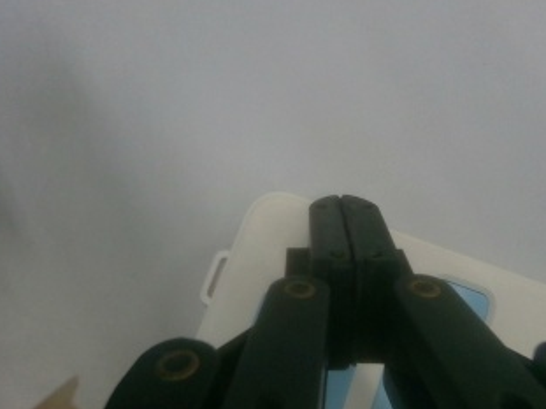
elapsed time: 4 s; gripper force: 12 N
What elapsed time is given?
4 s
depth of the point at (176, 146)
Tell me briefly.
Its depth is about 0.16 meters.
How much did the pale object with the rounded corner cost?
Can't tell from the photo
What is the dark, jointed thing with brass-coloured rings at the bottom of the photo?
A robot gripper
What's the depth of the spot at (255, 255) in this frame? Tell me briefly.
That's 0.12 meters.
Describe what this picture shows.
A dark gripper with closed fingers is positioned over a cream-coloured, round-cornered object with blue areas, lying on a plain pale grey surface.
